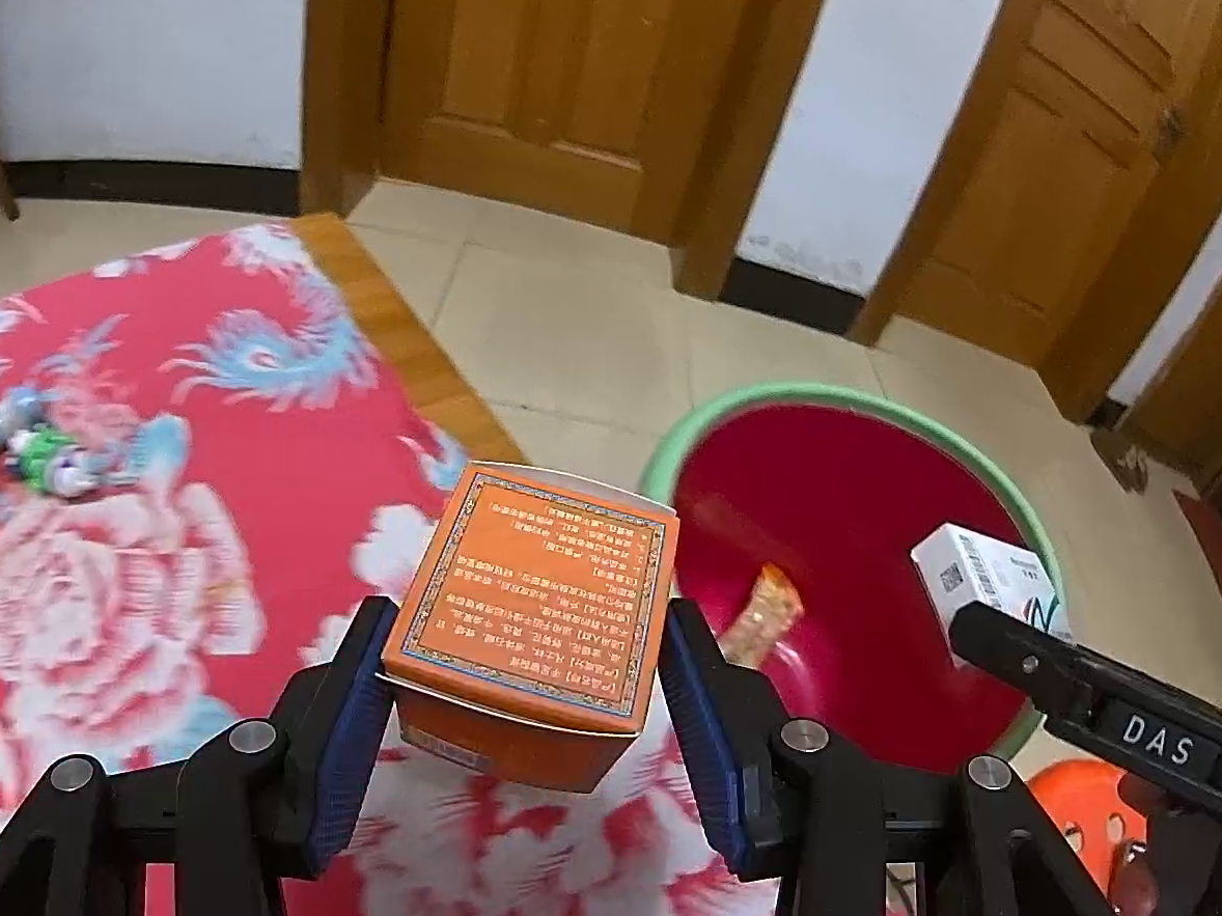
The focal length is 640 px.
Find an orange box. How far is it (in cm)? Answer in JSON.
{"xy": [534, 620], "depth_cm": 10.3}
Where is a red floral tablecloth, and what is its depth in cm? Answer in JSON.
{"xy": [62, 600], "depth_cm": 17.4}
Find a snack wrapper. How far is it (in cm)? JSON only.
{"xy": [768, 610], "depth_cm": 47.4}
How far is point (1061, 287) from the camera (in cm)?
137.5
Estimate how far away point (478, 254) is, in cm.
136.6
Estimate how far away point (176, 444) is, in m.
0.230
